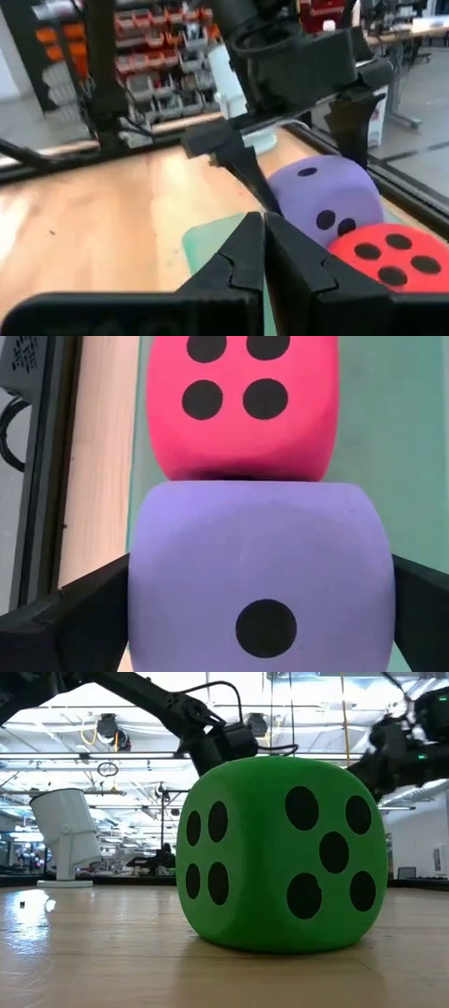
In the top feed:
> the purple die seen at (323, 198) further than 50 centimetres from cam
No.
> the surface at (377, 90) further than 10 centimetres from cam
Yes.
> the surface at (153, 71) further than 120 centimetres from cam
Yes.
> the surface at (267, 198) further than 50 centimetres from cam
No.
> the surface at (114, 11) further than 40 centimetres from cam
Yes.
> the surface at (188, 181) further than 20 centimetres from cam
Yes.
